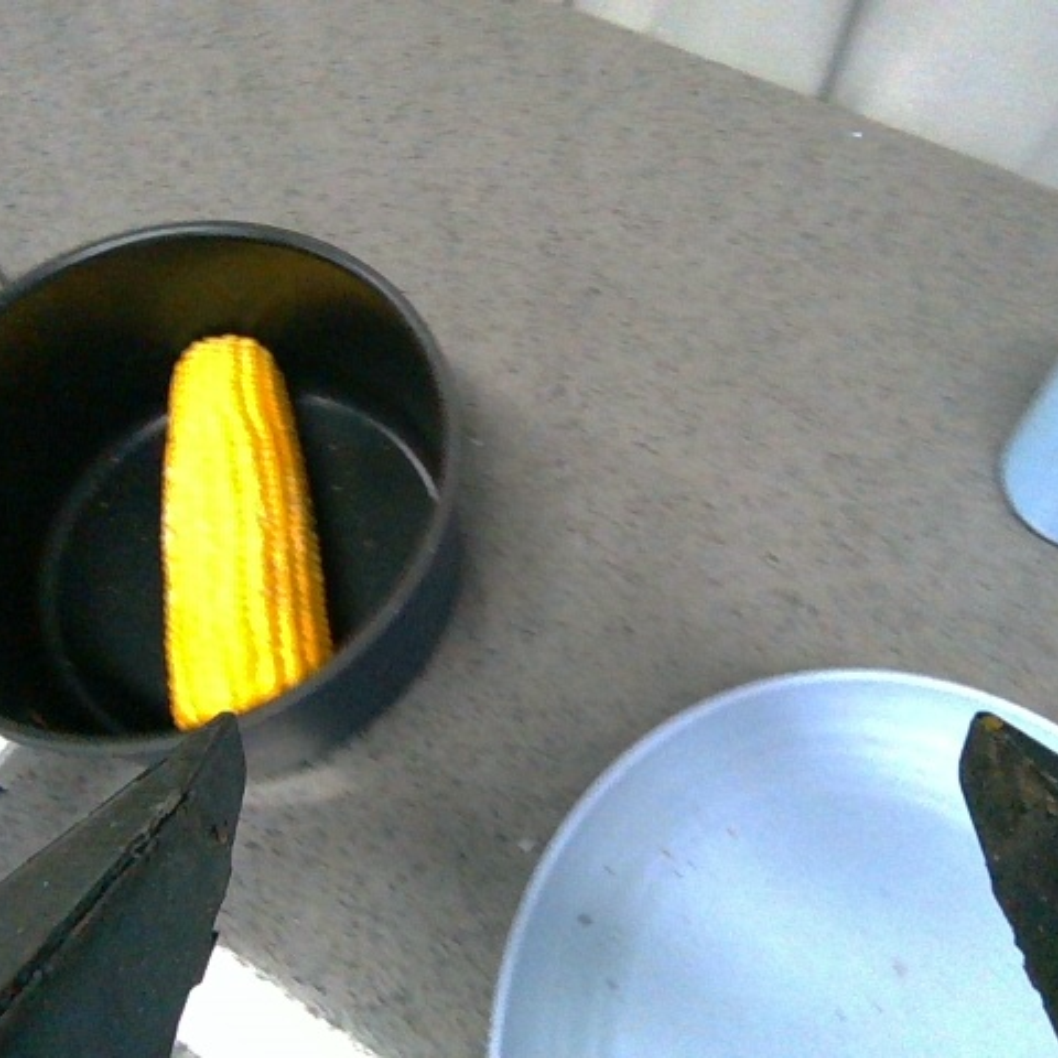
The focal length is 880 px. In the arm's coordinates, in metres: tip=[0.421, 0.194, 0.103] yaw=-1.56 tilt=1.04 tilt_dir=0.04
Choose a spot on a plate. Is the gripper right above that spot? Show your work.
Plate: at (768, 887)
Where the gripper would land: (559, 918)
Offset right in the picture ≈ 0.065 m
Offset up in the picture ≈ 0.011 m
Picture right, in the arm's axes = (cos(yaw), sin(yaw)) = (cos(-1.56), sin(-1.56)) = (0.011, -1.000)
Picture up, in the arm's axes = (-sin(yaw), cos(yaw)) = (1.000, 0.011)
Move = offset right · picture right + offset up · picture up = 0.065 · (0.011, -1.000) + 0.011 · (1.000, 0.011) = (0.012, -0.065) m
Target = tip + move = (0.421, 0.194) + (0.012, -0.065) = (0.433, 0.129) m
Length of the move = √(0.012² + (-0.065)²) = 0.066 m
Lined up (within 0.02 m)? 0.066 ≥ 0.02, so no
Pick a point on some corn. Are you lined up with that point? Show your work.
Corn: at (243, 589)
Where the gripper would land: (559, 918)
Offset right in the picture ≈ -0.098 m
Offset up in the picture ≈ 0.091 m
Picture right, in the arm's axes = (cos(yaw), sin(yaw)) = (cos(-1.56), sin(-1.56)) = (0.011, -1.000)
Picture up, in the arm's axes = (-sin(yaw), cos(yaw)) = (1.000, 0.011)
Move = offset right · picture right + offset up · picture up = -0.098 · (0.011, -1.000) + 0.091 · (1.000, 0.011) = (0.090, 0.099) m
Target = tip + move = (0.421, 0.194) + (0.090, 0.099) = (0.511, 0.293) m
Length of the move = √(0.090² + 0.099²) = 0.134 m
Lined up (within 0.02 m)? 0.134 ≥ 0.02, so no
